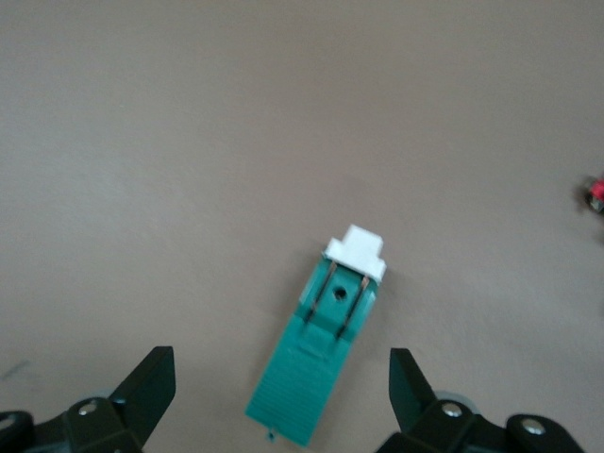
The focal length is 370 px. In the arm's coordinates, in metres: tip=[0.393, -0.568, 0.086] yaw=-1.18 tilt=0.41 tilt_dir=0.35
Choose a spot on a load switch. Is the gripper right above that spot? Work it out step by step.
Load switch: at (320, 357)
Spot straight below the gripper: (287, 364)
Gap right in the picture ≈ 0.021 m
Gap up in the picture ≈ 0.003 m
Picture right, in the arm's axes = (cos(yaw), sin(yaw)) = (cos(-1.18), sin(-1.18)) = (0.381, -0.925)
Picture up, in the arm's axes = (-sin(yaw), cos(yaw)) = (0.925, 0.381)
Move = gap right * picture right + gap up * picture up = 0.021 * (0.381, -0.925) + 0.003 * (0.925, 0.381) = (0.011, -0.018) m
Target = tip + move = (0.393, -0.568) + (0.011, -0.018) = (0.404, -0.586) m
Distance to move = sqrt(0.011^2 + (-0.018)^2) = 0.021 m
Lined up (within 0.02 m)? 0.021 >= 0.02, so no
